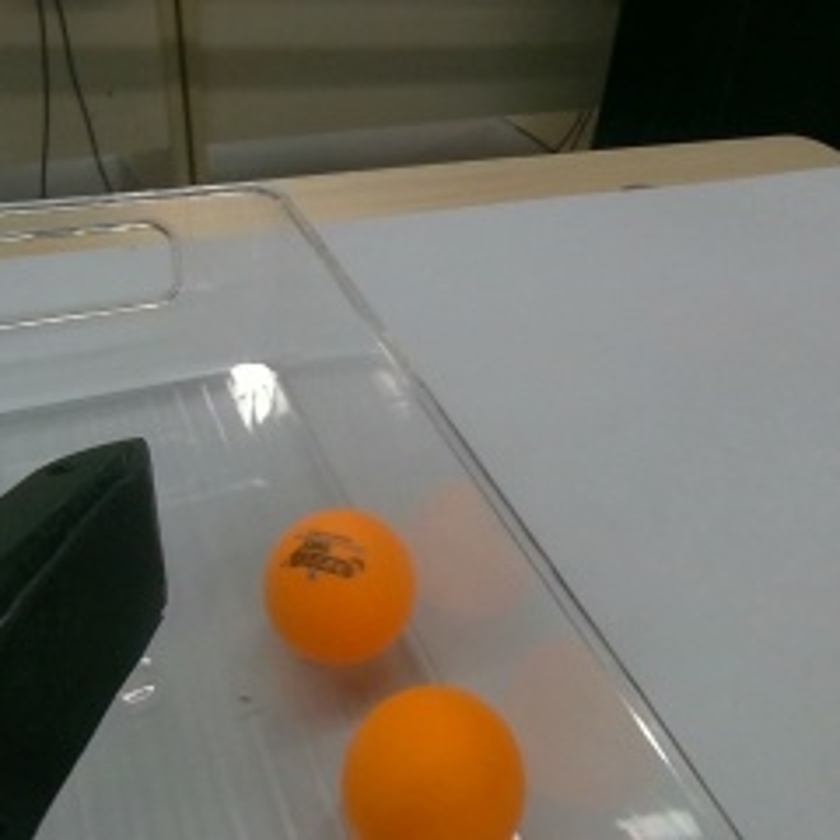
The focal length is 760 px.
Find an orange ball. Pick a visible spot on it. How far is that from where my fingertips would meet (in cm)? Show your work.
Where the fingertips would meet: at (503, 463), depth ≈ 11.2 cm
Orange ball: at (337, 572), depth ≈ 18.3 cm
Forward = object depth - fingertip depth = 18.3 - 11.2 = 7.1 cm
Right of the fingertips ≈ -3.3 cm
Down from the fingertips ≈ 3.0 cm
Distance = √(forward² + right² + down²) = √(7.1² + (-3.3)² + 3.0²) = 8.4 cm
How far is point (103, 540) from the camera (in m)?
0.076
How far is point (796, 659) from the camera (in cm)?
23.2
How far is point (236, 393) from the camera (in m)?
0.288
